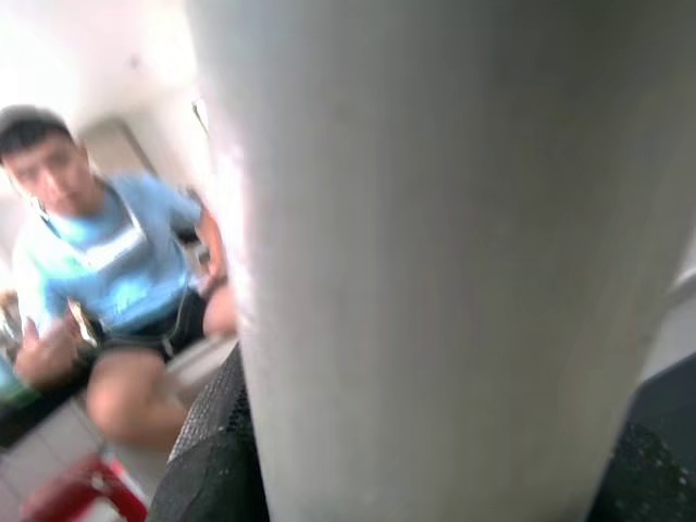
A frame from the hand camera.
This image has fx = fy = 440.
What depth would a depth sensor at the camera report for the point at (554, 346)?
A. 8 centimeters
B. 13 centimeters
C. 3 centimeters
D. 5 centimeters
D
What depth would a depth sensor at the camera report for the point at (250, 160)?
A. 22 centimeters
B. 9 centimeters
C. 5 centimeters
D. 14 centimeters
C
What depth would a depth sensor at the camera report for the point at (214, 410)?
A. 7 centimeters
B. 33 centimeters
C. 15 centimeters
A
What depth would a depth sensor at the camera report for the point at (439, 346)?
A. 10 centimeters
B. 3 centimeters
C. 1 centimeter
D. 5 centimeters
D
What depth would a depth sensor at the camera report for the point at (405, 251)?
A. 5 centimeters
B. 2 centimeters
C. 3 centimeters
A
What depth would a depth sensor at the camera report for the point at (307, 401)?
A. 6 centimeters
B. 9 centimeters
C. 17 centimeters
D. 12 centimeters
A
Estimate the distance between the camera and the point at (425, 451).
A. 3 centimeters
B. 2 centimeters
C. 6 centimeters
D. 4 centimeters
C
